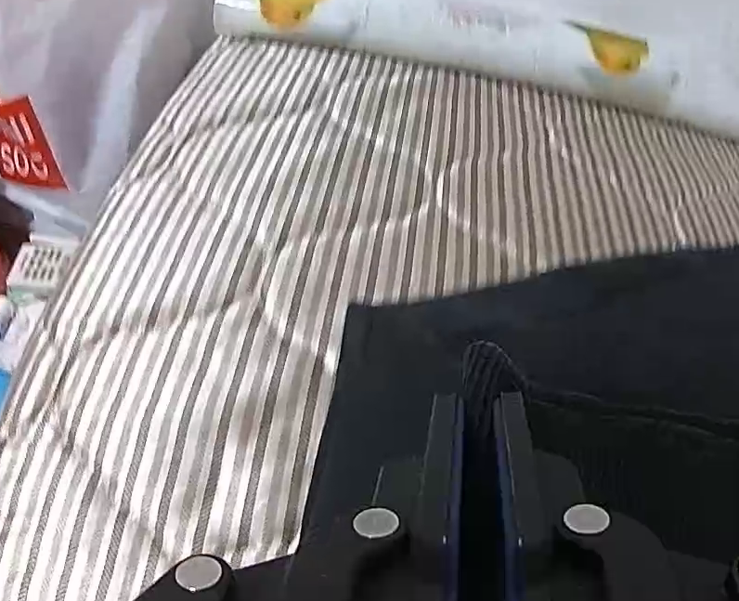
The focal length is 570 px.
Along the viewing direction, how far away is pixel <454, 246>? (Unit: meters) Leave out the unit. 0.287
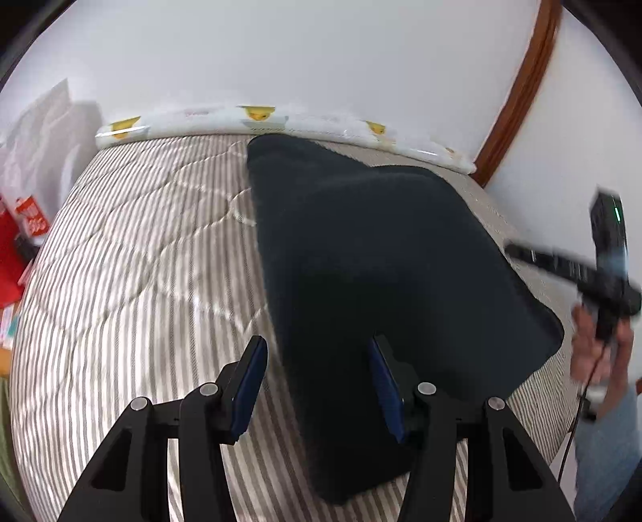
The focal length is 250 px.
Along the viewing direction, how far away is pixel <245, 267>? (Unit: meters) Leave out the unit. 0.203
